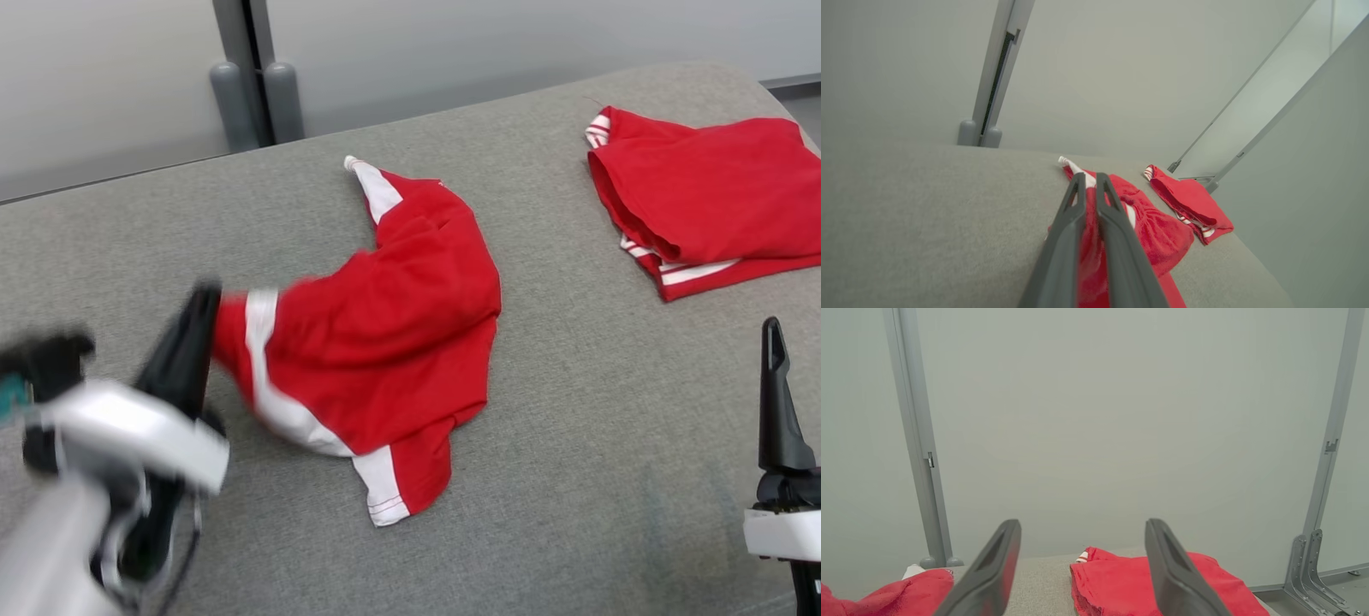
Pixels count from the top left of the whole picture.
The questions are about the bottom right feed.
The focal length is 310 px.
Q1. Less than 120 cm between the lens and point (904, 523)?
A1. yes

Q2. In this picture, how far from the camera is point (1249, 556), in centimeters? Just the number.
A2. 91.2

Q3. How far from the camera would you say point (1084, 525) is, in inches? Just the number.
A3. 31.0

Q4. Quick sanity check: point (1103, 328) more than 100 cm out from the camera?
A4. no

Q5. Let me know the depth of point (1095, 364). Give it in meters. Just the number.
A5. 0.724

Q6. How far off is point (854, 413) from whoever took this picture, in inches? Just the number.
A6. 25.2

